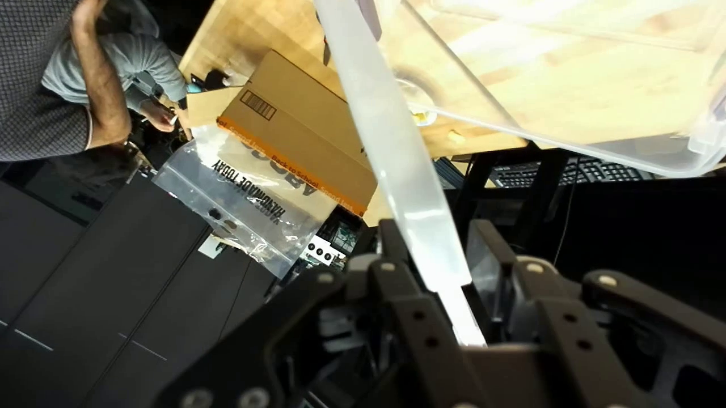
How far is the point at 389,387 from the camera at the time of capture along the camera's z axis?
0.083m

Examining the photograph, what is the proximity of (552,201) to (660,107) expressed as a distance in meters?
0.530

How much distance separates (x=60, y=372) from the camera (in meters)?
4.240

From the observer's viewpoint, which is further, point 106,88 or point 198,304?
point 198,304

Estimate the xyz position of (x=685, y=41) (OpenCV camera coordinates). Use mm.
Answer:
(374, -189, 483)

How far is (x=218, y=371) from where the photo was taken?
0.084 meters

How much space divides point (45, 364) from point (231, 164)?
469.4cm

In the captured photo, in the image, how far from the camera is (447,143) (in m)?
0.939

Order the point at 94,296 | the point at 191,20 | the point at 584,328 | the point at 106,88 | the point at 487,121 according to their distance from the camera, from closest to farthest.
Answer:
1. the point at 584,328
2. the point at 487,121
3. the point at 106,88
4. the point at 191,20
5. the point at 94,296

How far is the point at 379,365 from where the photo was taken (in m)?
0.110

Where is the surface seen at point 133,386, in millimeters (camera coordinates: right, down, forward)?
(-2417, 1922, 4371)

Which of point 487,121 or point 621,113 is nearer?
point 621,113

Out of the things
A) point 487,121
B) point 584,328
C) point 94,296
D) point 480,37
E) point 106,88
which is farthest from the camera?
point 94,296

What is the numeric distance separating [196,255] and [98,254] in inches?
39.27

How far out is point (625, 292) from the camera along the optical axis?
0.114 m

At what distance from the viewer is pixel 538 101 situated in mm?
686

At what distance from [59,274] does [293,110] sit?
185.12 inches

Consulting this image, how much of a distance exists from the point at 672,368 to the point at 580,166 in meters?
1.108

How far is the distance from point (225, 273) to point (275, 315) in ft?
16.159

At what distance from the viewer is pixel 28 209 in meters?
4.407

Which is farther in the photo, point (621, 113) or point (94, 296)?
point (94, 296)

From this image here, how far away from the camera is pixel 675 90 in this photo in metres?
0.548

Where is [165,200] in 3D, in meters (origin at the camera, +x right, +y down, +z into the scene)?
(-2.284, -0.043, 4.801)
